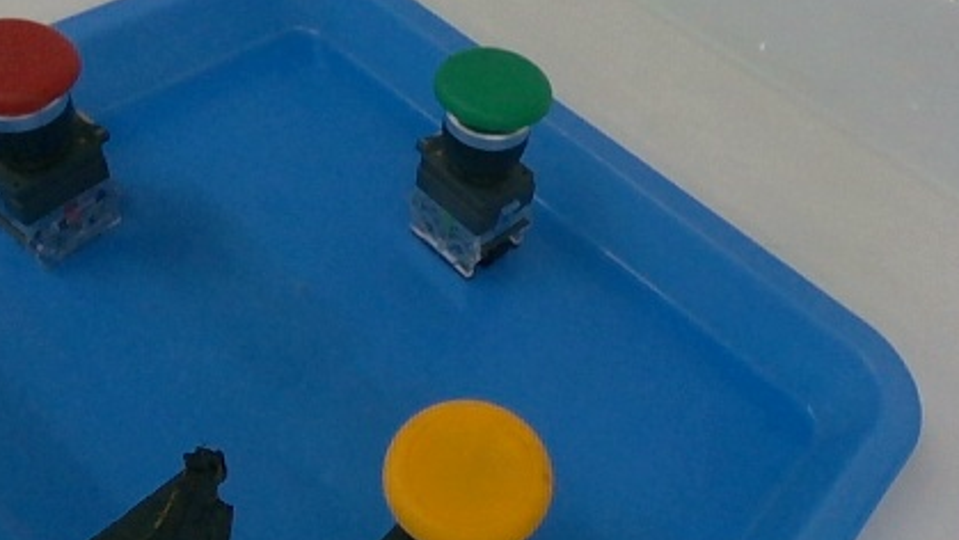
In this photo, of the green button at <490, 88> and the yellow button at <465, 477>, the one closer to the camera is the yellow button.
